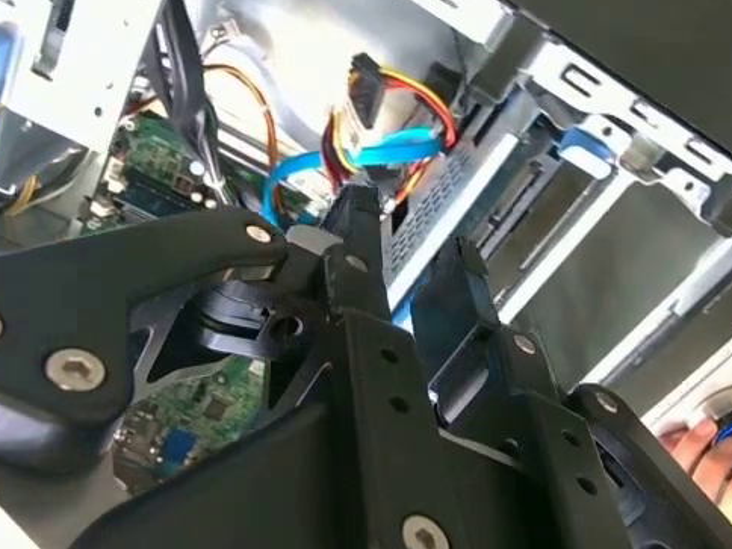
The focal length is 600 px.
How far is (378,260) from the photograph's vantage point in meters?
0.125

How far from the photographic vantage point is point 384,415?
7.8cm

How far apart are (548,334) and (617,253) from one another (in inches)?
2.17

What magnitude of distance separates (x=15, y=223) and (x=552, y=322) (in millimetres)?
315

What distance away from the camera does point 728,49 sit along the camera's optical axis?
0.162m

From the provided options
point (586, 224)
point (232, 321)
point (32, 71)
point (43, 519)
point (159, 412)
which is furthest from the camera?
point (159, 412)

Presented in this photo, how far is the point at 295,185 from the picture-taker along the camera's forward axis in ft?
1.010

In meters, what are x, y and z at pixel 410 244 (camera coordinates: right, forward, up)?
(0.018, 0.245, 0.012)

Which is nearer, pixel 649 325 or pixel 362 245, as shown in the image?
pixel 362 245

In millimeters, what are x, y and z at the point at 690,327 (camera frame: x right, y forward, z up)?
(113, 209, -19)

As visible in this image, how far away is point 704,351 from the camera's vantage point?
213 millimetres

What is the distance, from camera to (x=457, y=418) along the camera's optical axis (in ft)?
0.395

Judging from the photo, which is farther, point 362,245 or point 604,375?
point 604,375

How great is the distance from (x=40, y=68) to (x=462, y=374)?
15.5 centimetres

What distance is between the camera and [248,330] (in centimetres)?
11.2

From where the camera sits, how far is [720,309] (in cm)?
20.4

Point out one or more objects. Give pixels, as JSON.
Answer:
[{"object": "flat blue ribbon cable", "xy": [381, 151]}]

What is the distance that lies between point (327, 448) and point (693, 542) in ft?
0.195
